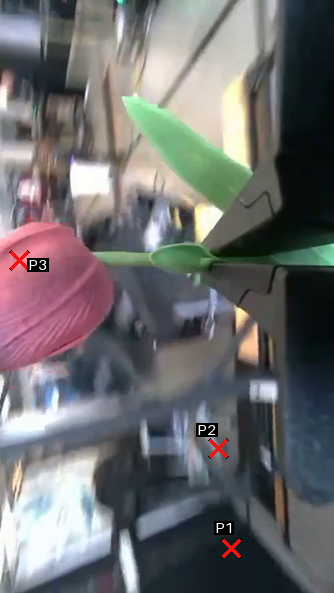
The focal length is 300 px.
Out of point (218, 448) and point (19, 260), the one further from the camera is point (218, 448).
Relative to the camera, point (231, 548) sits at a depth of 7 feet.
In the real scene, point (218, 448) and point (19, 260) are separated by 10 feet, point to point.
